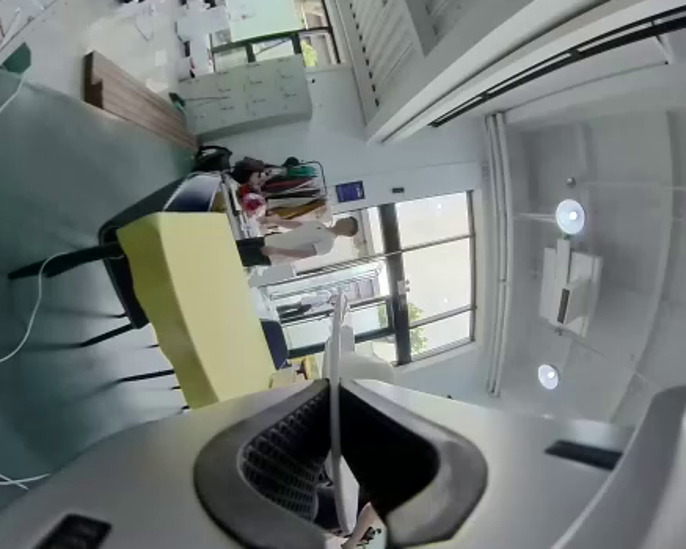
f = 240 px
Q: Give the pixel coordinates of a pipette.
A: Not in the image.
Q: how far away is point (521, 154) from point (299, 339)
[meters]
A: Around 5.47 m.
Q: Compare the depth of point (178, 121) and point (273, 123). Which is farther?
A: Point (273, 123).
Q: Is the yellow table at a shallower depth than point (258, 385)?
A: Yes.
